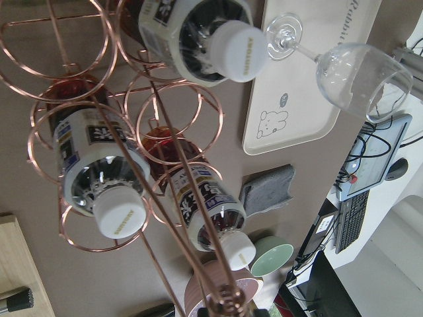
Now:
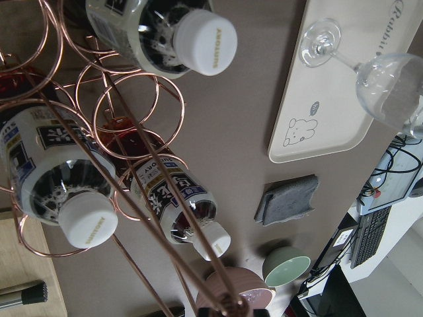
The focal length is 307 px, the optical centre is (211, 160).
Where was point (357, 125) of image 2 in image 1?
[326, 113]
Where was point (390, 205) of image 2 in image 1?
[368, 190]
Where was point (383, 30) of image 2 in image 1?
[342, 21]
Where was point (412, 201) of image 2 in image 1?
[389, 185]
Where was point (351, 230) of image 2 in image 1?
[332, 216]
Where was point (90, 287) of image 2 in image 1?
[77, 290]
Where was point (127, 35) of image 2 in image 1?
moved
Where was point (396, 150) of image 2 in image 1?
[368, 136]
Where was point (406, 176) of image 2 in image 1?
[380, 160]
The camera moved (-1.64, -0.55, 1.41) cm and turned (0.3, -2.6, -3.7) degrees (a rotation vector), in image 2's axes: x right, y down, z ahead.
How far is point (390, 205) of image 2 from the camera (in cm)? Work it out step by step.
Match in image 1: (368, 190)
Lens distortion: small
With the camera's turn undone = (368, 190) rotated by (-0.3, 2.6, 3.7) degrees = (384, 203)
Disparity in x = 384 - 390 = -6 px, too small to triangulate
Depth by eye ~ 111.8 cm
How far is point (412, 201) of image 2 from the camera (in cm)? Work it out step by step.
Match in image 1: (389, 185)
Lens distortion: small
With the camera's turn undone = (389, 185) rotated by (-0.3, 2.6, 3.7) degrees = (406, 200)
Disparity in x = 406 - 412 = -6 px, too small to triangulate
Depth by eye ~ 121.7 cm
